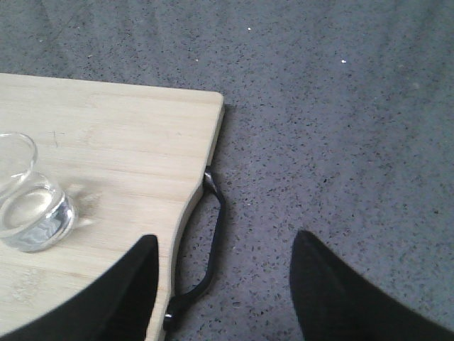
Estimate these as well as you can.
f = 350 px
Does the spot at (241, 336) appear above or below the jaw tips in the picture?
Below.

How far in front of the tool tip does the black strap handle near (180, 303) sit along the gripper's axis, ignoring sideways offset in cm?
5.9 cm.

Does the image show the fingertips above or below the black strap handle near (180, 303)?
Above.

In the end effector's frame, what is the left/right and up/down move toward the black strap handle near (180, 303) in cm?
Left: 2.8 cm, down: 7.3 cm.

